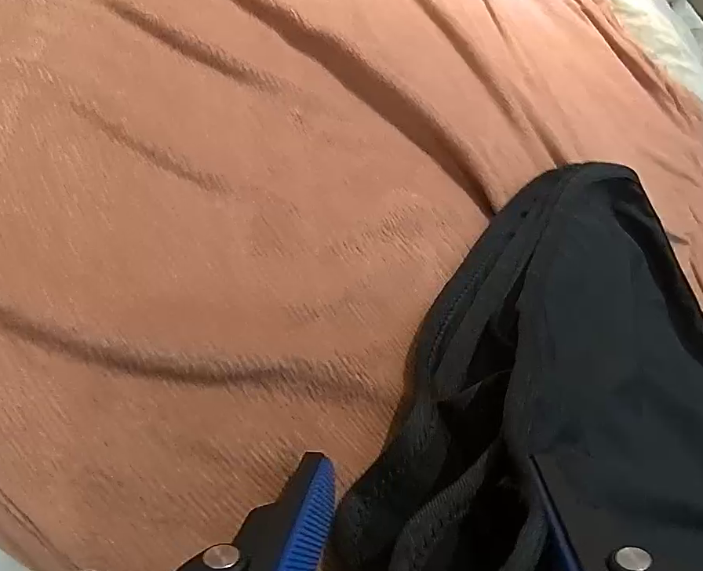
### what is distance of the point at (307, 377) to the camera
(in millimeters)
126 millimeters

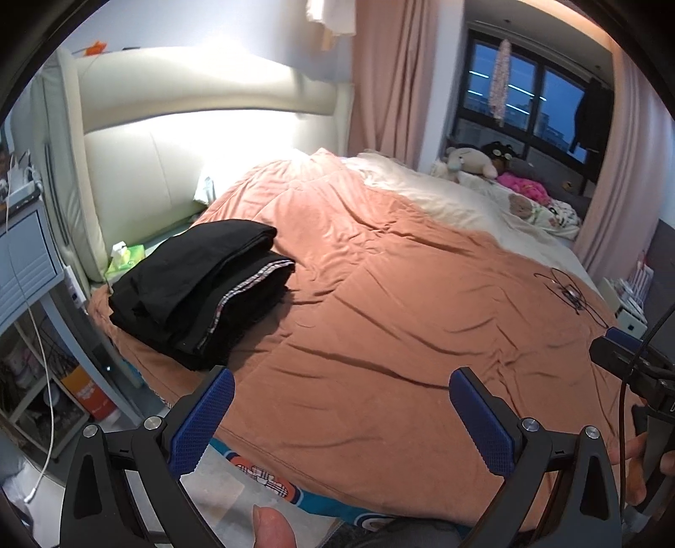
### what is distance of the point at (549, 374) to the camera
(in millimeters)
391 millimeters

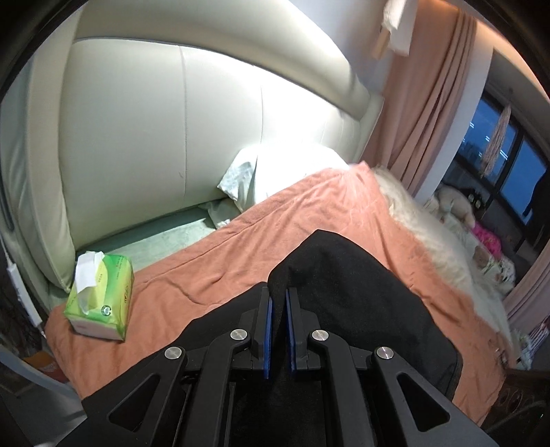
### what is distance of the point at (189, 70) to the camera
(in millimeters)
247 millimeters

